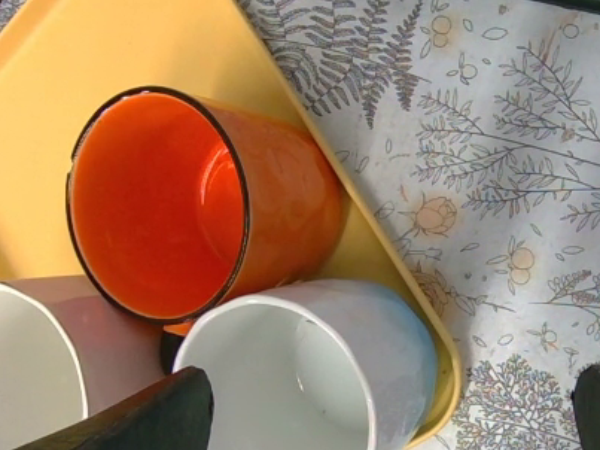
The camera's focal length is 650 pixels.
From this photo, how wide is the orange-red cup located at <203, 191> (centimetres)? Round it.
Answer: The orange-red cup located at <203, 191>: about 11 cm.
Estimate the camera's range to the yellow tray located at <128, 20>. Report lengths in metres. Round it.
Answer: It's 0.34 m away.
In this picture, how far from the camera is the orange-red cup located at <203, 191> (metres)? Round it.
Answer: The depth is 0.32 m.
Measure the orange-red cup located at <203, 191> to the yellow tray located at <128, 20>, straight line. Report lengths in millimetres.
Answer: Somewhere around 104 mm.
